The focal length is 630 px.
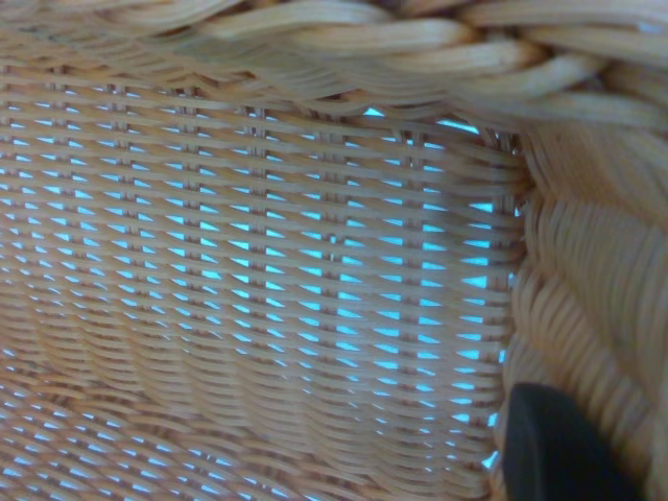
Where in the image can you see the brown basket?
(261, 240)

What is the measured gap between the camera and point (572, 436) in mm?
98
